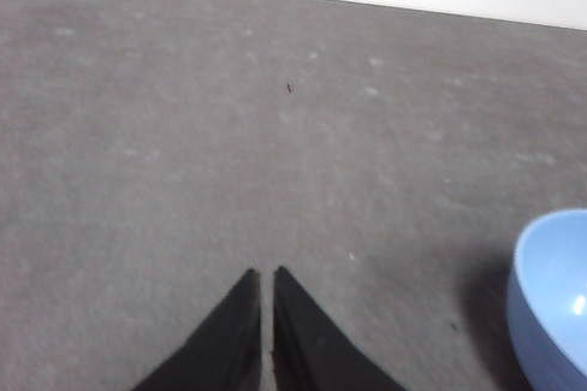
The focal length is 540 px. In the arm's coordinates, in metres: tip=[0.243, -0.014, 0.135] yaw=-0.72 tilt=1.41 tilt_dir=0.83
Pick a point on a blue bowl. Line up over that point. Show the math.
Blue bowl: at (575, 291)
Going straight down, the gripper lands: below the picture
Offset right in the picture ≈ 0.168 m
Offset up in the picture ≈ 0.117 m
Picture right, in the arm's axes = (cos(yaw), sin(yaw)) = (cos(-0.72), sin(-0.72)) = (0.752, -0.659)
Picture up, in the arm's axes = (-sin(yaw), cos(yaw)) = (0.659, 0.752)
Move = offset right × picture right + offset up × picture up = 0.168 × (0.752, -0.659) + 0.117 × (0.659, 0.752) = (0.203, -0.023) m
Goal = tip + move = (0.243, -0.014) + (0.203, -0.023) = (0.446, -0.037) m
Distance to move = √(0.203² + (-0.023)²) = 0.204 m
Lined up to begin with (within 0.02 m)? 0.204 ≥ 0.02, so no
